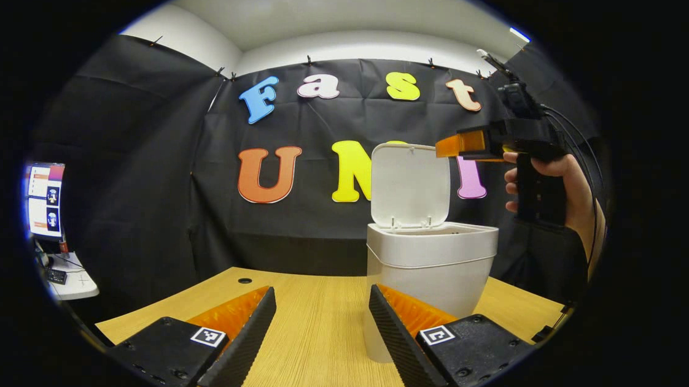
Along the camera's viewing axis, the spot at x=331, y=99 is 868mm out.
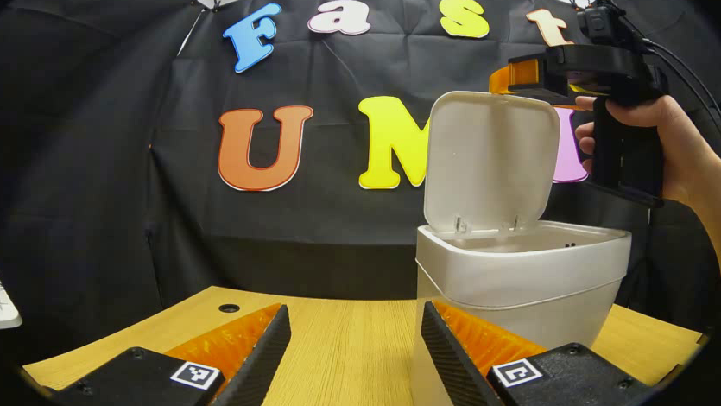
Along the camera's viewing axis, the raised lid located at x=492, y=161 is 320mm out.
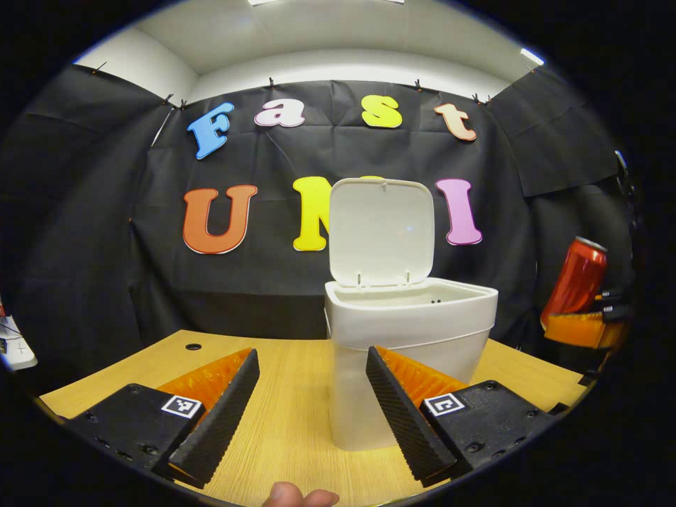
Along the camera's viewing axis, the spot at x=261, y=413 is 275mm out.
